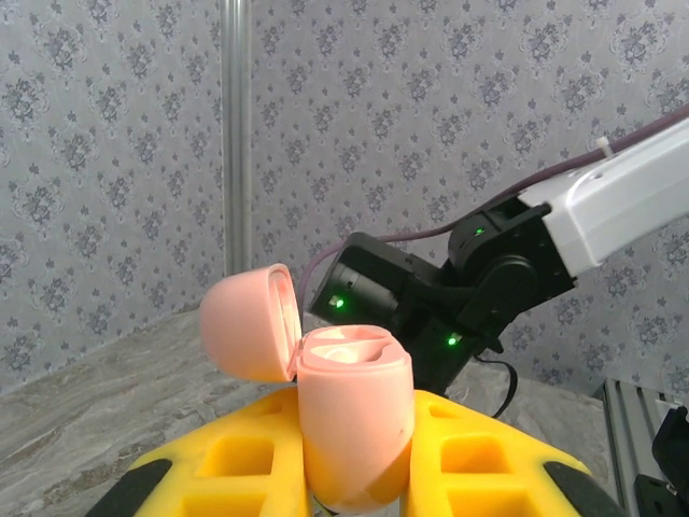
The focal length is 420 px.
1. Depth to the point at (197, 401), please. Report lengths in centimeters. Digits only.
55.4
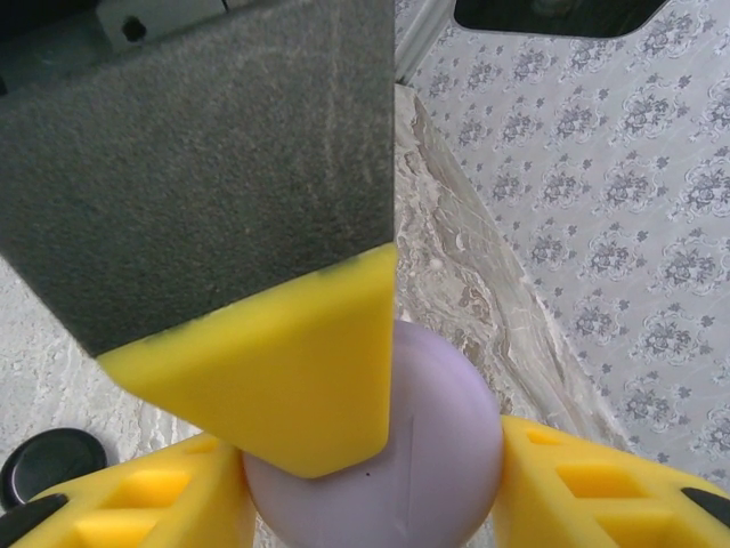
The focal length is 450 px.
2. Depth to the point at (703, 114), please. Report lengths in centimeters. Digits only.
47.9
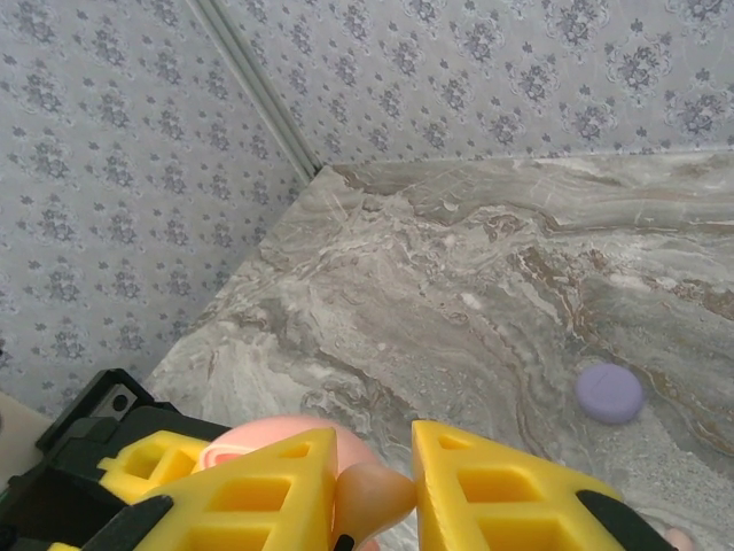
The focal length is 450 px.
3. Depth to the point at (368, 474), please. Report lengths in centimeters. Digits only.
8.9
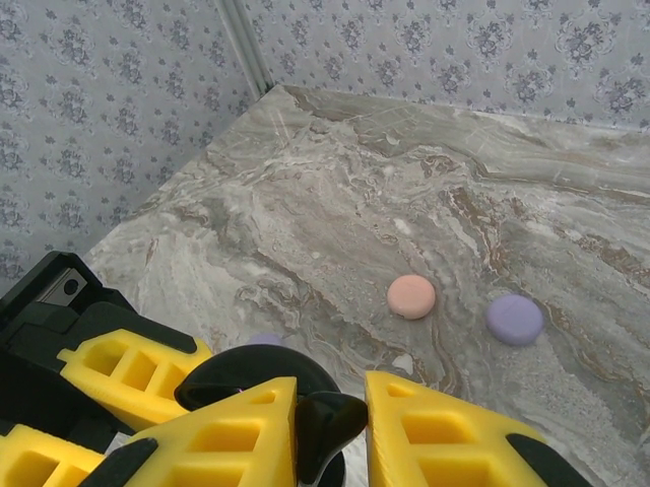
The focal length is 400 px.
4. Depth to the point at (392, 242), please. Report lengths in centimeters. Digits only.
48.5
